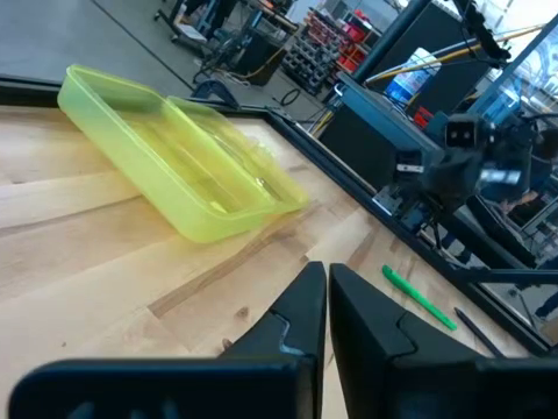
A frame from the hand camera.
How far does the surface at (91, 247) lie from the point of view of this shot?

24 cm

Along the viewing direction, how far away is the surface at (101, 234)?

25 cm

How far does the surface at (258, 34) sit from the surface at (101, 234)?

333 cm

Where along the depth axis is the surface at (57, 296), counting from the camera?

20 cm

